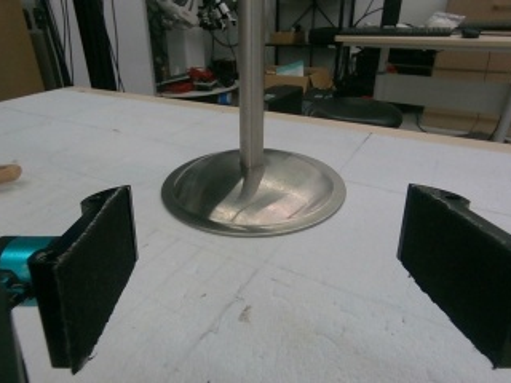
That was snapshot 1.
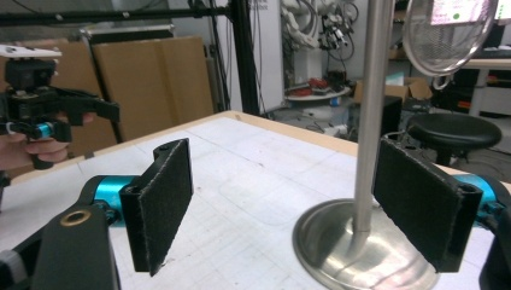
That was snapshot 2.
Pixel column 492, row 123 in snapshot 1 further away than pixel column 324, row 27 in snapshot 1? No.
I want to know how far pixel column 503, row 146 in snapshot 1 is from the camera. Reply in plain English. Seen from the camera, pixel column 503, row 146 in snapshot 1 lies at a depth of 1.2 feet.
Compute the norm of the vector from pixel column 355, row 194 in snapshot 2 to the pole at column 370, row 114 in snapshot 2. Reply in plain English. Straight-line distance, pixel column 355, row 194 in snapshot 2 to the pole at column 370, row 114 in snapshot 2: 0.3 feet.
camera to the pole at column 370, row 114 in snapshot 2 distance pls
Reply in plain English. The distance between the lens and the pole at column 370, row 114 in snapshot 2 is 0.7 feet.
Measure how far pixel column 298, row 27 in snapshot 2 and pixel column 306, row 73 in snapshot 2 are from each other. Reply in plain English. The straight-line distance between pixel column 298, row 27 in snapshot 2 and pixel column 306, row 73 in snapshot 2 is 2.0 feet.
